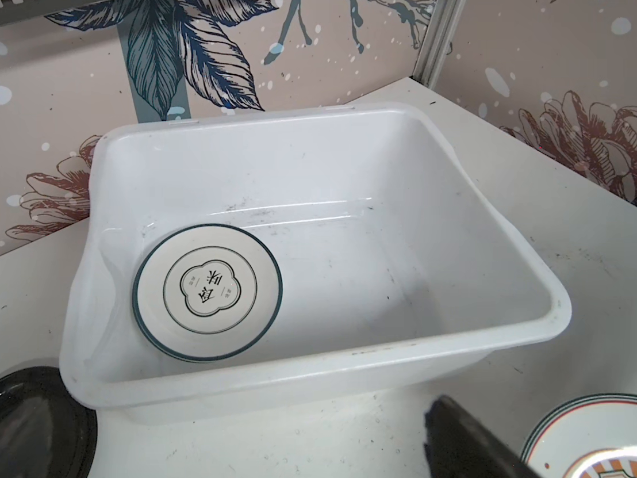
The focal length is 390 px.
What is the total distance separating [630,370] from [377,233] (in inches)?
11.68

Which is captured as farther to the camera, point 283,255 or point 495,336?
point 283,255

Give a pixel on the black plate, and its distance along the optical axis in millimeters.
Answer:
(20, 441), 76 millimeters

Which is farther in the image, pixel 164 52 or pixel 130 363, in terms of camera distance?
pixel 164 52

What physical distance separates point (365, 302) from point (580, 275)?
29.4 centimetres

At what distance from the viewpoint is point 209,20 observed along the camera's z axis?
1.629ft

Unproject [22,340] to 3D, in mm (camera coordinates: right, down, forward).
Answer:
(-347, 114, 409)

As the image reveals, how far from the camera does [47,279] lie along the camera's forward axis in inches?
18.06

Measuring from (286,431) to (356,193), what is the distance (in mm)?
328

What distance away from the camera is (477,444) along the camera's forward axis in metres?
0.089

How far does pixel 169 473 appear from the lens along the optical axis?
14.69 inches

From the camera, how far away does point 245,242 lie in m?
0.515

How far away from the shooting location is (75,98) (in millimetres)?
429

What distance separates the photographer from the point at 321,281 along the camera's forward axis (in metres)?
0.527

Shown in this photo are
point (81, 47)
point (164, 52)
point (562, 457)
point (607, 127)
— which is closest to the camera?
point (562, 457)

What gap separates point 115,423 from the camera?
0.385 m

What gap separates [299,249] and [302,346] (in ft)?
0.424

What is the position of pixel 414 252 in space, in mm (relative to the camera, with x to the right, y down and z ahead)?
(120, 13, 560)
